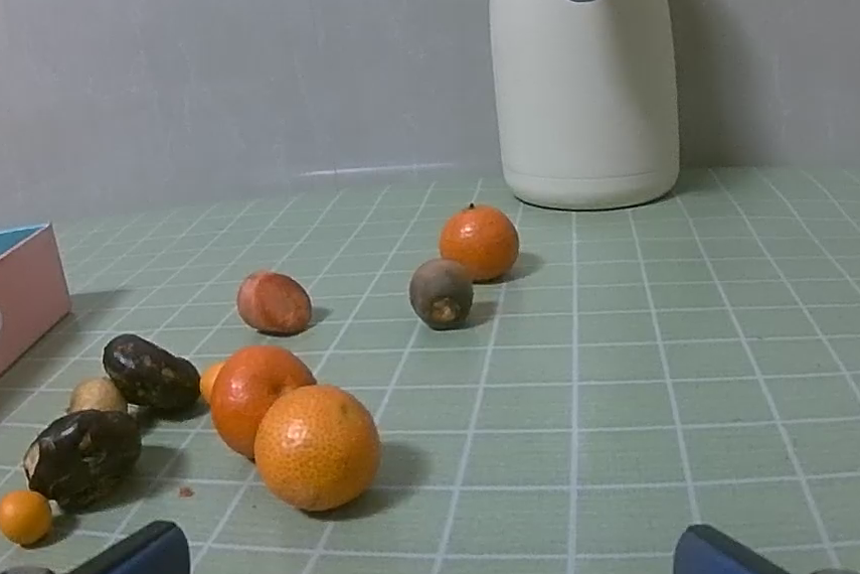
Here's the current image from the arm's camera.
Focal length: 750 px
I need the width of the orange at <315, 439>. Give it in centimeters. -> 3.8 cm
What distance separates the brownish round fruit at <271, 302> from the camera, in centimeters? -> 35.5 cm
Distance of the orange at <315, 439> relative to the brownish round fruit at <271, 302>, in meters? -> 0.153 m
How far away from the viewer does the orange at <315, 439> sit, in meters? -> 0.217 m
